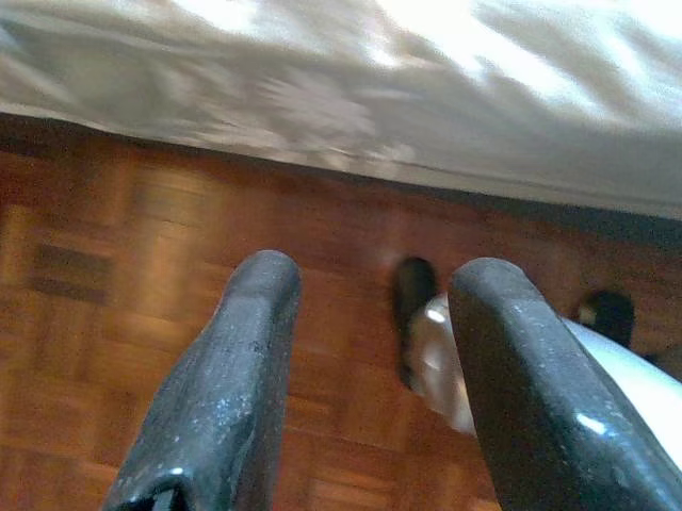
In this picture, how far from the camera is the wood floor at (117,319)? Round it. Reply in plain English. 26 in or so.
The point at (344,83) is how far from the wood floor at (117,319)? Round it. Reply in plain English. About 22 in, straight-line.
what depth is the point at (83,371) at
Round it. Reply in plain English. 26 in from the camera.
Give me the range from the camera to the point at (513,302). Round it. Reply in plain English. Maybe 3 in.
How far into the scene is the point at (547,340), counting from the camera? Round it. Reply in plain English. The point at (547,340) sits about 3 in away.
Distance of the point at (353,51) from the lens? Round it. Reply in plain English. It's roughly 10 in from the lens.
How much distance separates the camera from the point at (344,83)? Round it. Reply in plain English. About 11 in from the camera.
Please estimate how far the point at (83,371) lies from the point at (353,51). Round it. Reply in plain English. Looks like 26 in.
